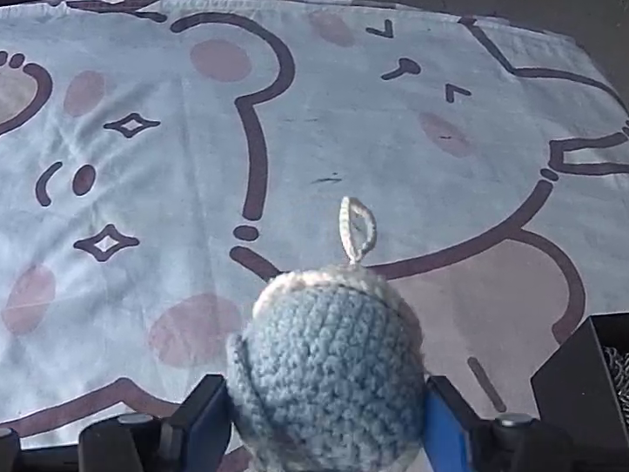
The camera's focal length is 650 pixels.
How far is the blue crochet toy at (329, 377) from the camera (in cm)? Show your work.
True size ≈ 4.4 cm
Edges: (227, 364), (424, 390)
Apparent size = √((424 - 227)² + (390 - 364)²) = 199 px
Depth = focal length × true size / apparent size = 650 × 4.4 / 199 = 14.4 cm
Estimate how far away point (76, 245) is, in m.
0.35
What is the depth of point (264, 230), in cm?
38.2
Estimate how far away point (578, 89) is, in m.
0.54
